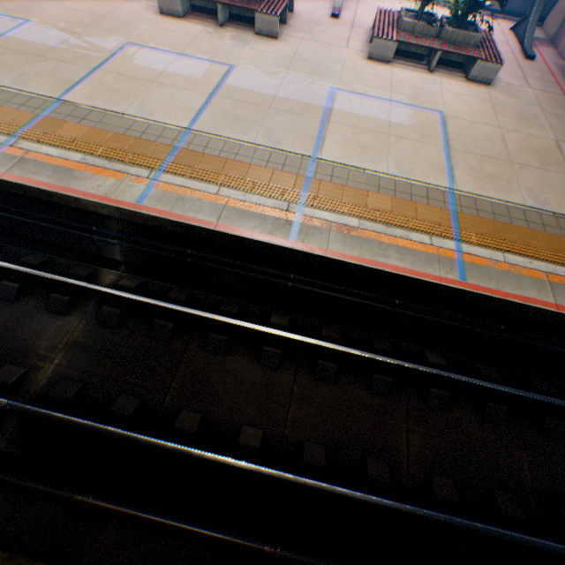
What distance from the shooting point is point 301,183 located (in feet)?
18.9

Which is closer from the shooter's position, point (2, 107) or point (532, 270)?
point (532, 270)

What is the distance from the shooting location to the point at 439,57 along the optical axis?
29.9 ft

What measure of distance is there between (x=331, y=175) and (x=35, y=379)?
6497 millimetres

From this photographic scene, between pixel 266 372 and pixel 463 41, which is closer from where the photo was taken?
pixel 266 372

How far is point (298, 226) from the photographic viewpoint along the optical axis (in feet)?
17.0

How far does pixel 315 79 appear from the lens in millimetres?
8023

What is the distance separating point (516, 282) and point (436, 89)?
6709mm

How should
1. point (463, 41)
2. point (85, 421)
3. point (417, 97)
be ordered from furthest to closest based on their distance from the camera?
point (463, 41)
point (417, 97)
point (85, 421)

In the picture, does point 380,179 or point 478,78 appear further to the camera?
point 478,78

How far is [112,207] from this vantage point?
5.07 metres

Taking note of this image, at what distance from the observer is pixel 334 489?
3920 millimetres

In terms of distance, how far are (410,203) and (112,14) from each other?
35.8 ft

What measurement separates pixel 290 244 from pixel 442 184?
384 centimetres

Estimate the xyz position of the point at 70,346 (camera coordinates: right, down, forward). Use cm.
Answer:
(-368, 111, 490)

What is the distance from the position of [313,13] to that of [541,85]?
830 cm

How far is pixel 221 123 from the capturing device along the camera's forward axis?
21.4ft

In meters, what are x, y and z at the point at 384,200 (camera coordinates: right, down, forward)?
(2.07, -1.66, 5.74)

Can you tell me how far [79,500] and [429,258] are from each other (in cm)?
639

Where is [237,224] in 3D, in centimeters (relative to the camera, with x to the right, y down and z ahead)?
(-80, -104, 507)

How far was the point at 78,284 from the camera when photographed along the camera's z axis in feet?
16.7

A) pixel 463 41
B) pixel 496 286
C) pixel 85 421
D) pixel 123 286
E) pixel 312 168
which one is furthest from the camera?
pixel 463 41

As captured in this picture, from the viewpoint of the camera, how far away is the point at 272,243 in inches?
194
